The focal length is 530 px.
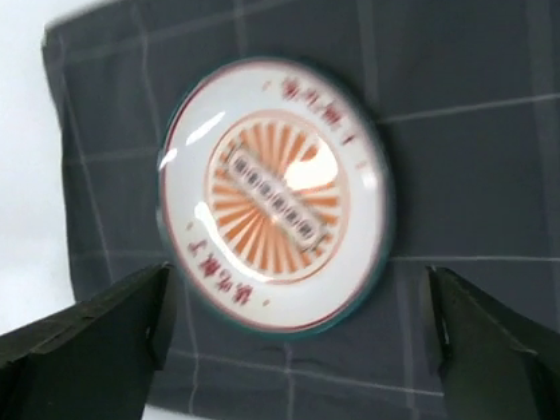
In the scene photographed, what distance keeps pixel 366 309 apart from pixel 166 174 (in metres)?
0.191

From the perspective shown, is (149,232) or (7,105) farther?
(7,105)

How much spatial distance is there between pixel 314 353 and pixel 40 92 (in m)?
0.373

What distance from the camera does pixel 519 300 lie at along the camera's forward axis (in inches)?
11.77

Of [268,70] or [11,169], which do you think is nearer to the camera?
[268,70]

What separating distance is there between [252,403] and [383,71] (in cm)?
27.4

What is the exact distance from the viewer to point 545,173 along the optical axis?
0.280 meters

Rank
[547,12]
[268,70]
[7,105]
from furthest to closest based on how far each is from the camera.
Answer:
1. [7,105]
2. [268,70]
3. [547,12]

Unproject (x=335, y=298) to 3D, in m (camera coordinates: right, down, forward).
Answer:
(0.038, 0.061, 0.356)

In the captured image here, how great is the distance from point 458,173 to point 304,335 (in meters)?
0.154

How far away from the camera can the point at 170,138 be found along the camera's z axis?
1.370ft

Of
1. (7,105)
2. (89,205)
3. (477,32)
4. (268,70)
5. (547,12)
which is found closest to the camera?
(547,12)

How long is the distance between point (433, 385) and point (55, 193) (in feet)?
1.339

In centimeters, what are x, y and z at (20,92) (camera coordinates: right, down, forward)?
(-26.4, -12.0, 55.4)

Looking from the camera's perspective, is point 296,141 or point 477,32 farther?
point 296,141

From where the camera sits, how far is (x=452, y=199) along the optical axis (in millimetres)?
313

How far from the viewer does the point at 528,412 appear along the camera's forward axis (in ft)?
0.250

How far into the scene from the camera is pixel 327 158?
0.355m

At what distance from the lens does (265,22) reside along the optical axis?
1.202ft

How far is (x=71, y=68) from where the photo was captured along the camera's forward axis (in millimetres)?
493

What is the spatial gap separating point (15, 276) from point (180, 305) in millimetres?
258

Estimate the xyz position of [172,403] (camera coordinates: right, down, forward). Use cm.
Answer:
(-9.5, 17.1, 47.1)

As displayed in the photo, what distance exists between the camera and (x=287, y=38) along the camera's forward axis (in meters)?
0.358
